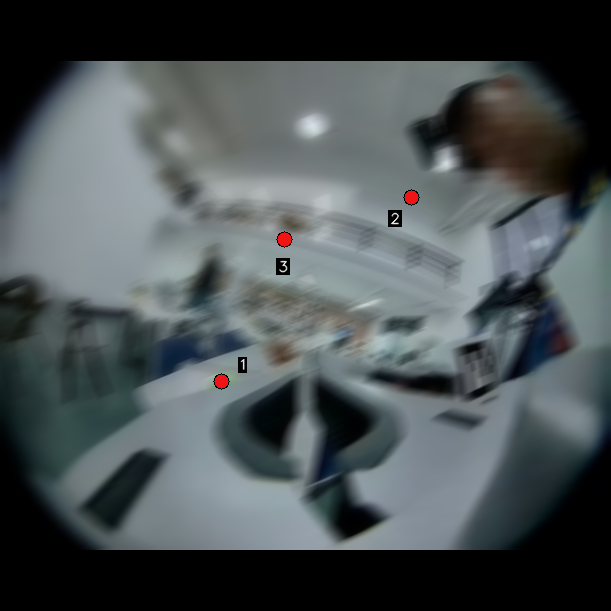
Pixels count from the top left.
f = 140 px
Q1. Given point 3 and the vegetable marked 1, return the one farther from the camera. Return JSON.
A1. {"result": "point 3"}

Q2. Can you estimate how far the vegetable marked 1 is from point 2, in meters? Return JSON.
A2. {"result_m": 5.46}

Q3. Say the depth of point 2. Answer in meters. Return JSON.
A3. {"result_m": 3.05}

